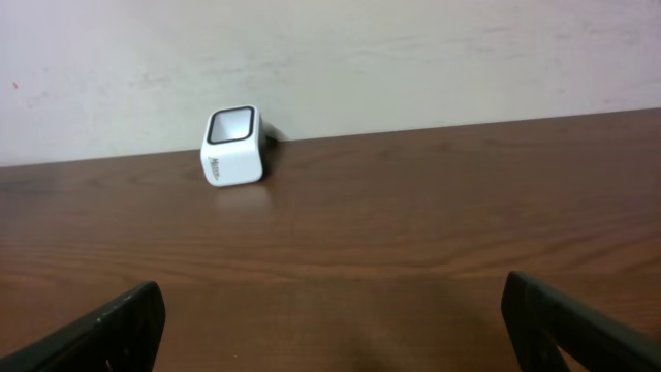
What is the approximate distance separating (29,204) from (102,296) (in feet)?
1.16

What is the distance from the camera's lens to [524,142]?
0.51 meters

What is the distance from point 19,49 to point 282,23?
0.49 metres

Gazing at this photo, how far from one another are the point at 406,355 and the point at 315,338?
7.3 centimetres

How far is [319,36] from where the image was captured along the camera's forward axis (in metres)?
0.54

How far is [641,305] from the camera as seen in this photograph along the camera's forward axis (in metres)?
0.26

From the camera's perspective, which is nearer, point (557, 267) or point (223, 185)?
point (557, 267)

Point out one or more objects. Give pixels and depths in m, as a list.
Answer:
- scanner [234, 147]: 0.494 m

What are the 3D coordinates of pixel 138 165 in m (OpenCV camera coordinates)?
(-0.361, -0.036, 0.638)

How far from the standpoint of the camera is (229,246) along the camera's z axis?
0.39m

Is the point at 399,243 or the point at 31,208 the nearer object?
the point at 399,243

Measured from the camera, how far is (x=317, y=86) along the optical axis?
22.78 inches

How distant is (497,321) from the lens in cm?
26.4

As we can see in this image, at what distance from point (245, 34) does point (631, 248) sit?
569 mm

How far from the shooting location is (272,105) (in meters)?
0.60

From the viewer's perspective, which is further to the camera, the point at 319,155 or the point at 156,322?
the point at 319,155

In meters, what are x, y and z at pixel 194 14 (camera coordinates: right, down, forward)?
(-0.215, -0.275, 0.539)

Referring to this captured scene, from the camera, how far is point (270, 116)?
616mm
